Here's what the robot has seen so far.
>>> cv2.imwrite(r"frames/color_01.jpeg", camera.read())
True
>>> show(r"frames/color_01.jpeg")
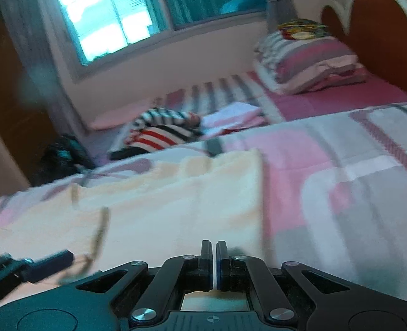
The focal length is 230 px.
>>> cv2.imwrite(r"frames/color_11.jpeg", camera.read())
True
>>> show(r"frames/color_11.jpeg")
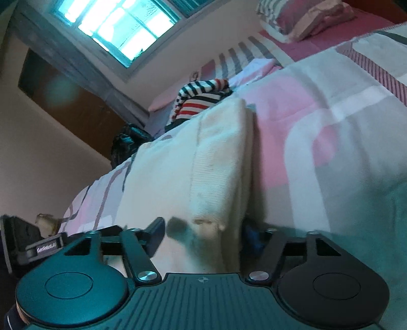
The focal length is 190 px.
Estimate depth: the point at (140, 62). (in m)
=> 1.58 metres
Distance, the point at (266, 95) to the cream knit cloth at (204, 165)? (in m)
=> 0.15 metres
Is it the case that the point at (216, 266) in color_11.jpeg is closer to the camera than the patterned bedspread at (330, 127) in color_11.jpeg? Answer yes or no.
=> yes
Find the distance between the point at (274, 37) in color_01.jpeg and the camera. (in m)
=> 1.27 metres
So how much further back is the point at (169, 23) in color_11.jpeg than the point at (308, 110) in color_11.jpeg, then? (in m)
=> 1.19 metres
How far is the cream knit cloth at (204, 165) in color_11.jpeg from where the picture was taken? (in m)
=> 0.16 metres
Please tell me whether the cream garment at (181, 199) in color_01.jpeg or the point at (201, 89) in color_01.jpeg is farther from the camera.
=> the point at (201, 89) in color_01.jpeg
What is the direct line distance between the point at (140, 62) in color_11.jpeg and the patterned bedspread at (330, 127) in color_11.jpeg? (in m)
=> 1.95 metres
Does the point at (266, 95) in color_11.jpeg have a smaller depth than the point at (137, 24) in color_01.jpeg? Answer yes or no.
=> yes
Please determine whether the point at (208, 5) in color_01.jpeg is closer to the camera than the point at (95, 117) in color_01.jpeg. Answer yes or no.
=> yes
